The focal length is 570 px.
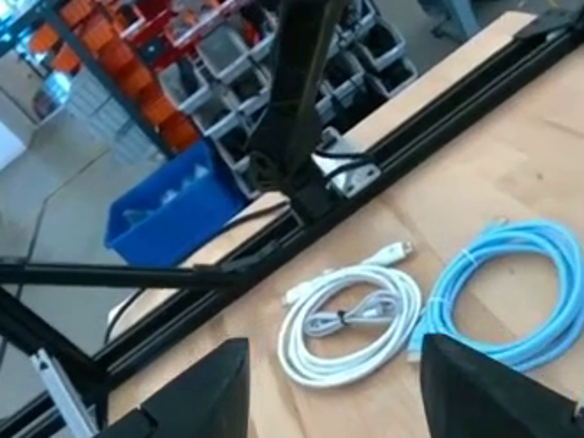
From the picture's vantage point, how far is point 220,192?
7.507 feet

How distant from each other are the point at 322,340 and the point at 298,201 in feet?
0.620

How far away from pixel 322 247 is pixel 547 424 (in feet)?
1.994

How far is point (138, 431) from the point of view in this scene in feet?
0.213

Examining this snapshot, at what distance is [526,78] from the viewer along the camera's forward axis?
2.229 feet

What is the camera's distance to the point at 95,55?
245.4 cm

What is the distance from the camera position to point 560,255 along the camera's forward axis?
0.449 meters

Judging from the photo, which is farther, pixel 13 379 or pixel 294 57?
pixel 13 379

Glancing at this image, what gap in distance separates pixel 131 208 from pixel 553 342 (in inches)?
95.81

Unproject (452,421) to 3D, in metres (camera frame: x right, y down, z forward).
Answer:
(0.026, 0.032, 0.088)

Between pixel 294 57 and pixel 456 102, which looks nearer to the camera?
pixel 294 57

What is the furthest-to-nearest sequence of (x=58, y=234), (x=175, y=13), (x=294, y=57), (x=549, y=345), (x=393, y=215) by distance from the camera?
(x=58, y=234) → (x=175, y=13) → (x=393, y=215) → (x=294, y=57) → (x=549, y=345)

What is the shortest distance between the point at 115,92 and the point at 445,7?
5.003 feet

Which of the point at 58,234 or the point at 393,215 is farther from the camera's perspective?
the point at 58,234

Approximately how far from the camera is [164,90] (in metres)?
2.267

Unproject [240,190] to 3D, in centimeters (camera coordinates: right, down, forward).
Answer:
(-22.0, -11.4, 240.3)

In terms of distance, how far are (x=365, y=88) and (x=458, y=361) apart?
232.2 cm

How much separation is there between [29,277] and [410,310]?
0.416 m

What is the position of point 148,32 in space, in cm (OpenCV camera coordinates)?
(-55.1, -71.0, 221.2)

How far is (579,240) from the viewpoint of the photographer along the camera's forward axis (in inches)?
18.67

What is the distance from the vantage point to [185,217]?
229.5 cm

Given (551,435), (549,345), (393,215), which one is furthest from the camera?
(393,215)

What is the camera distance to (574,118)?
0.589 metres
